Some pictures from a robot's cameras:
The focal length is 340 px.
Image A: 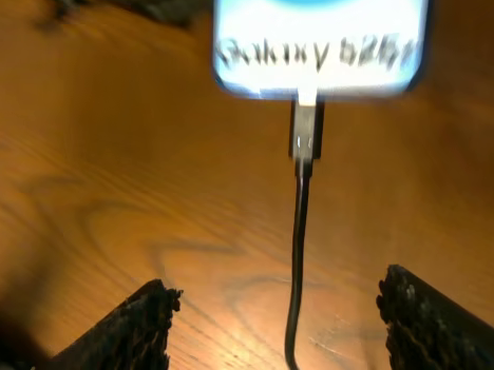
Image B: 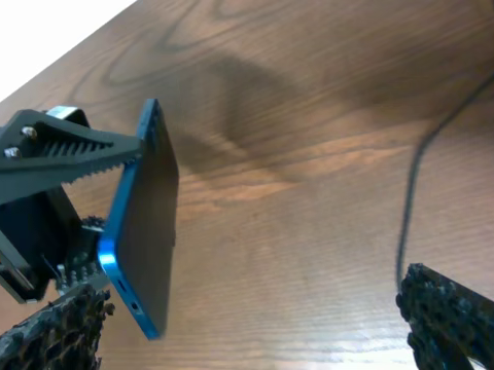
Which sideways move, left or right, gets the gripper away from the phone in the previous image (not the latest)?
left
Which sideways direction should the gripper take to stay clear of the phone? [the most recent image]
right
